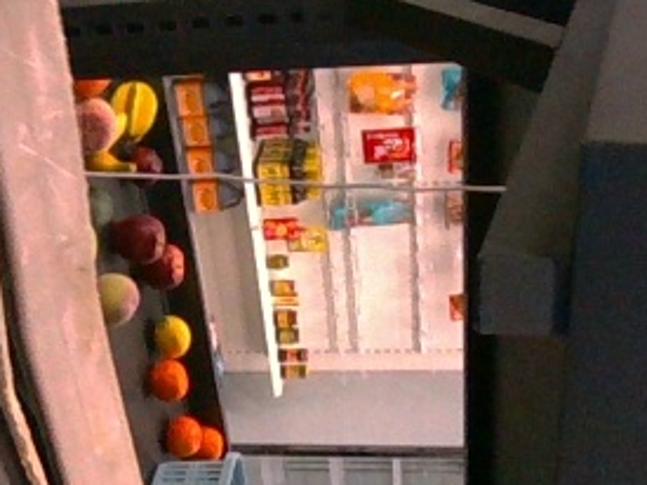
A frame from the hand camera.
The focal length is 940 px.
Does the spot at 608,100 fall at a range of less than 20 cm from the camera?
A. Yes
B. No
B
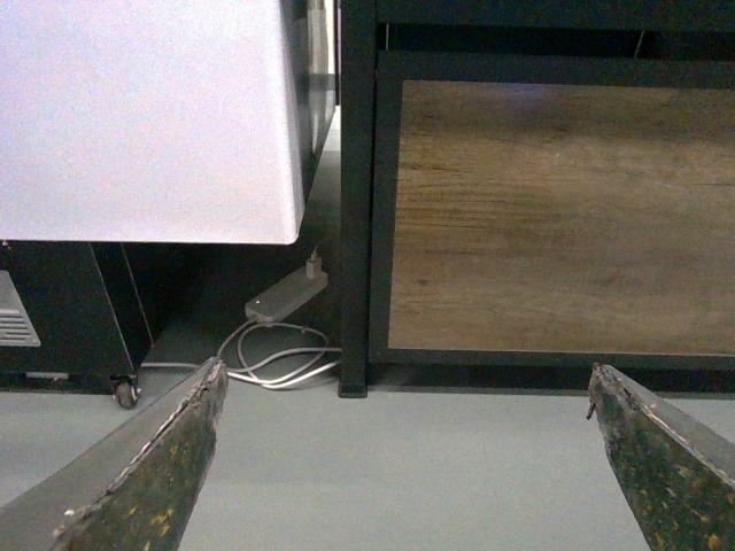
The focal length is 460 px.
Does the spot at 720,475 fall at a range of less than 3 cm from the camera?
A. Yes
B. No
B
